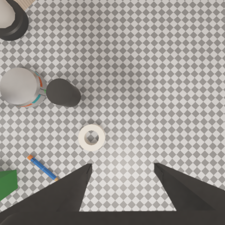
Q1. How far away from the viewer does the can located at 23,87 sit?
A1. 24.1 centimeters

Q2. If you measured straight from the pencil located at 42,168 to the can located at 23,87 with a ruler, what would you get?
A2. 17.9 centimeters

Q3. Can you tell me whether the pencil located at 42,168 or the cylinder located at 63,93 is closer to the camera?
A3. the cylinder

